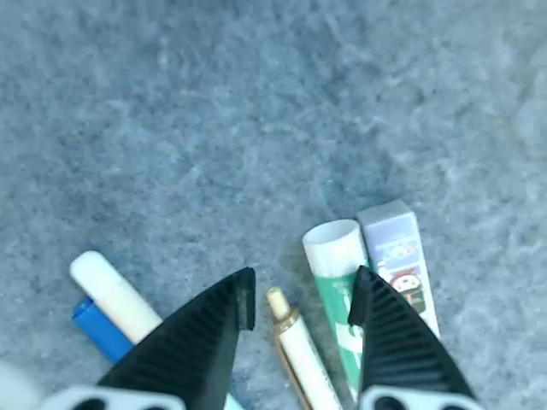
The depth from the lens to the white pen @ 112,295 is 13.5 cm.
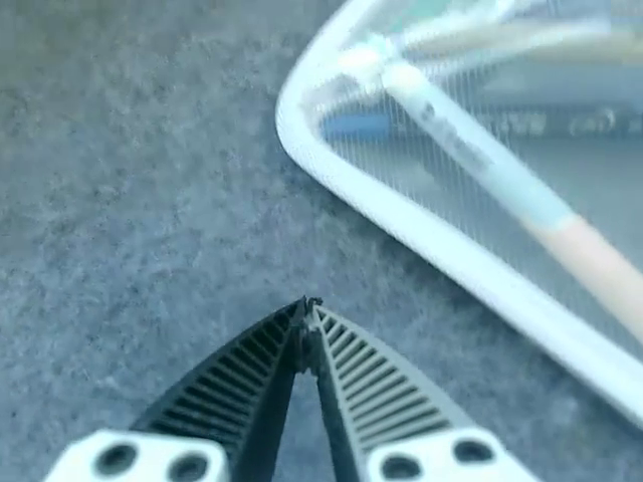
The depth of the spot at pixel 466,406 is 13.6 cm.
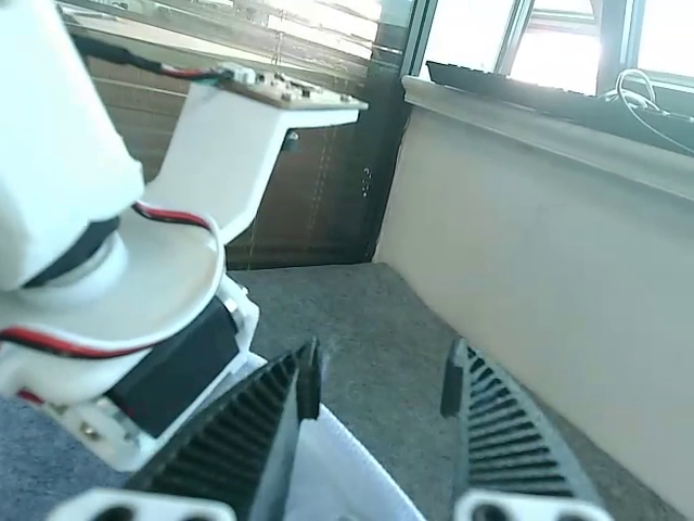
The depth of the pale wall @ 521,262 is 53.4 cm.
